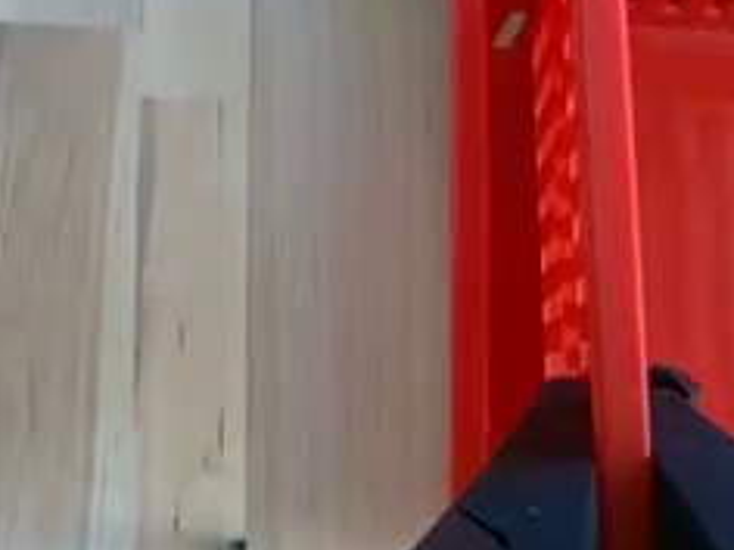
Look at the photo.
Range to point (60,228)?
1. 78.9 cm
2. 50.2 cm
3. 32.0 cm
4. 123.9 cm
3. 32.0 cm
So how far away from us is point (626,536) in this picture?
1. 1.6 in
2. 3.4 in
2. 3.4 in
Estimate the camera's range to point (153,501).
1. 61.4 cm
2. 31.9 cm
2. 31.9 cm
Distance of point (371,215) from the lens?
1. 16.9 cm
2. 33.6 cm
2. 33.6 cm
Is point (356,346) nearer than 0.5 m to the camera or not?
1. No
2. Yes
2. Yes
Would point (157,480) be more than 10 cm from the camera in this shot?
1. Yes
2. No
1. Yes
